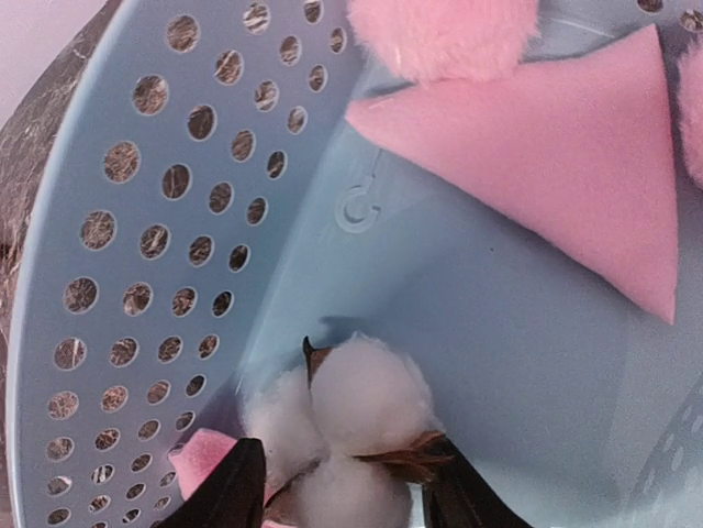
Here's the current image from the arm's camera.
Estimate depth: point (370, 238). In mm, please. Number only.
114

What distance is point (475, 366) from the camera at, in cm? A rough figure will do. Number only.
10

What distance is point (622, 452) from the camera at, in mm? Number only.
77

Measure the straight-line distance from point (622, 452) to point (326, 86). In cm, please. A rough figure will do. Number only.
14

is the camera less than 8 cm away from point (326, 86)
No

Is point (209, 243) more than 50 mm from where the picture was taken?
Yes

